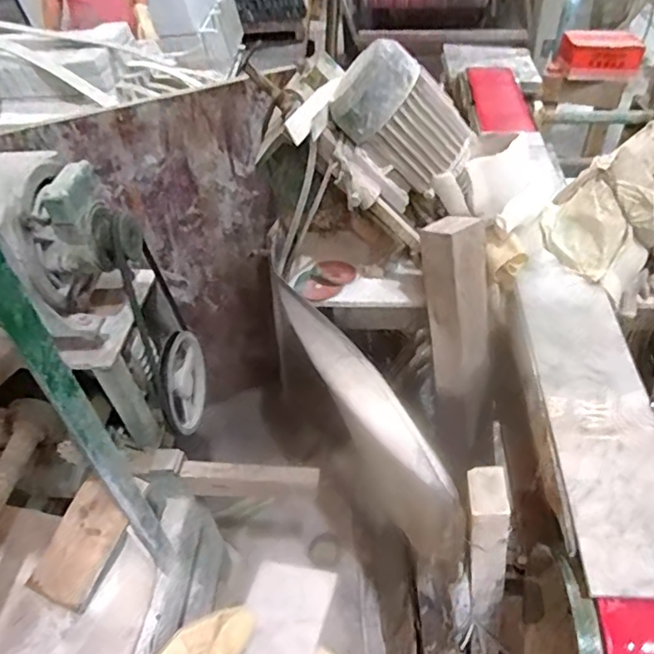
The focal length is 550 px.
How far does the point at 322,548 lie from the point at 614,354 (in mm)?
907

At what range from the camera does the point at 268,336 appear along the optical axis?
1.698 m

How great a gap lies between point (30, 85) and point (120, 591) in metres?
1.286

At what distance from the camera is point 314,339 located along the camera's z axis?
1.056 m

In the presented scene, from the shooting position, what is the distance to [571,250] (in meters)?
0.994

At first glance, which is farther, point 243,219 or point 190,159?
point 243,219

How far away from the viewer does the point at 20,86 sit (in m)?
1.529

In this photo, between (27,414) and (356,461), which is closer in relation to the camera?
(27,414)

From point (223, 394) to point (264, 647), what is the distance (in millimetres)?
1335

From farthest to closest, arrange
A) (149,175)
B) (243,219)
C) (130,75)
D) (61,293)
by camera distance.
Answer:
(130,75) → (243,219) → (149,175) → (61,293)

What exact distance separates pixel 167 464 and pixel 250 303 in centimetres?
64.5

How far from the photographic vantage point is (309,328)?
3.488 ft

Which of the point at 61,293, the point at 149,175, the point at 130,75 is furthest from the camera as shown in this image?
the point at 130,75

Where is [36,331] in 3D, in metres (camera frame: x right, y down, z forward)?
(-0.329, 0.010, 0.657)

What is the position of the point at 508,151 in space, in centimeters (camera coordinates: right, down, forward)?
(31.4, -29.4, 95.8)

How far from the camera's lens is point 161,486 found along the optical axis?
106.5 cm

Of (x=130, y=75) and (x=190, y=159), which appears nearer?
(x=190, y=159)

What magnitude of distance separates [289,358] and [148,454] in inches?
27.78

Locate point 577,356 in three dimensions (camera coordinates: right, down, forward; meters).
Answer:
(0.395, 0.048, 0.835)

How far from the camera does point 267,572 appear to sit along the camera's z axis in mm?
494

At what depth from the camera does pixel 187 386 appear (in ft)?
3.738

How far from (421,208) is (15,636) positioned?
1.049 m

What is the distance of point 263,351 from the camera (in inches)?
67.61
